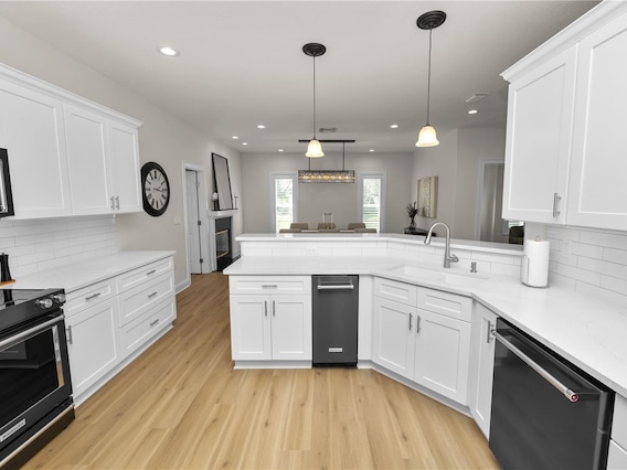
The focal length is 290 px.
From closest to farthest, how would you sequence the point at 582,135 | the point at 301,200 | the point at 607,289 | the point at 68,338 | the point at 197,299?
the point at 582,135
the point at 607,289
the point at 68,338
the point at 197,299
the point at 301,200

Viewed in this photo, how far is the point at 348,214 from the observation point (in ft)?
27.3

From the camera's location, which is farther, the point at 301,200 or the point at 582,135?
the point at 301,200

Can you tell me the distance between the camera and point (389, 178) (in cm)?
815

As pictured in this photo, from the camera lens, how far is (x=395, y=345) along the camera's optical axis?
231 centimetres

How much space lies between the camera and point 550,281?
2013mm

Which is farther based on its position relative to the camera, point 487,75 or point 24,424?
point 487,75

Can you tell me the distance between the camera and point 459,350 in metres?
1.92

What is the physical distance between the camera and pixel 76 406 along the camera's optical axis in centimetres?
217

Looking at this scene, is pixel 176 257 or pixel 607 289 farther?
pixel 176 257

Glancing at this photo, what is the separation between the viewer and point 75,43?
8.39 ft

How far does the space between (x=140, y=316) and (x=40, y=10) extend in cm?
248

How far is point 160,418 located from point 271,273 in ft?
4.10

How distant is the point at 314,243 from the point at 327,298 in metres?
0.72

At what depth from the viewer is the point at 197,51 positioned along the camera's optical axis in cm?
260

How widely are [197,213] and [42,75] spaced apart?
10.8 ft

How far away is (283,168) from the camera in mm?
8236

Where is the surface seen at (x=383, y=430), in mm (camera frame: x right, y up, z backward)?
(464, -1288, -1881)

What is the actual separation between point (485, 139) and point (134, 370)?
6138 millimetres

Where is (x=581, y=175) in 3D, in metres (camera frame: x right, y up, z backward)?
(1.32, 0.29, -1.37)

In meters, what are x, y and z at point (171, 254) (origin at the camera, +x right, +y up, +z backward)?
(-1.58, -0.22, -3.31)

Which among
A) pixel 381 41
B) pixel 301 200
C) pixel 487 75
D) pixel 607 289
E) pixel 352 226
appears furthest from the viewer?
pixel 301 200

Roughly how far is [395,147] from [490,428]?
662cm
